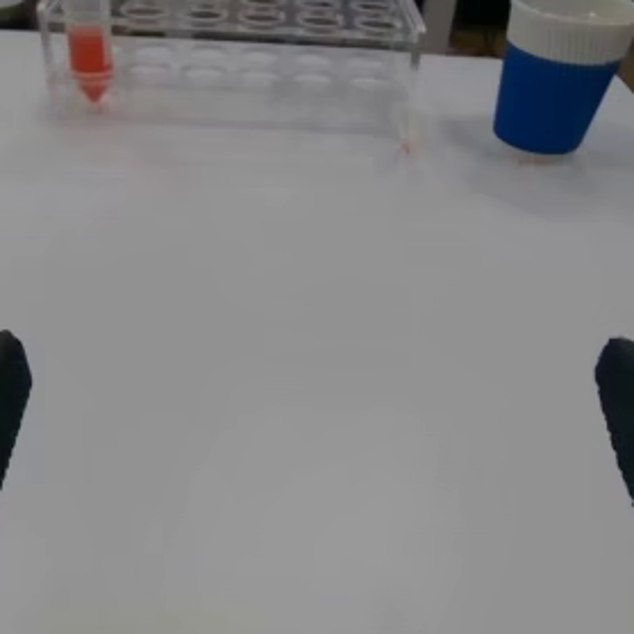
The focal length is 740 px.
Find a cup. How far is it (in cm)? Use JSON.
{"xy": [573, 23], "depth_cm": 41.7}
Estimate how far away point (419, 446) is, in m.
0.303
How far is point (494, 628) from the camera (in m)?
0.247
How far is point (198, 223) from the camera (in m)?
0.415
